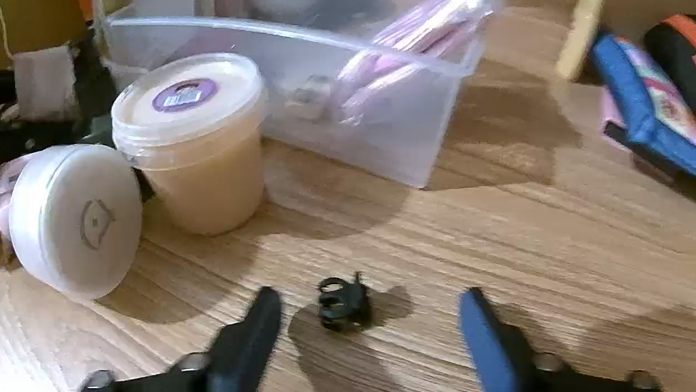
Report the point-to-point distance between the small cream bottle located at 581,33 and the white lidded tub located at 76,218. I need it in mm. Format: JSON

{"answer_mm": 399}

Which one is more distant from the lens: the cream tub located at 196,139 or the small cream bottle located at 581,33? Format: JSON

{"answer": "small cream bottle"}

Jaw opening for the small black hair clip located at 344,304? I need it in mm. Format: JSON

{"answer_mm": 21}

Tell me the distance between the camera and the white lidded tub located at 76,218. I need it in mm. Format: JSON

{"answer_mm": 93}

Distance between the small black hair clip located at 344,304 and the cream tub located at 196,139 please
I need it in mm. Format: JSON

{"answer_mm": 79}

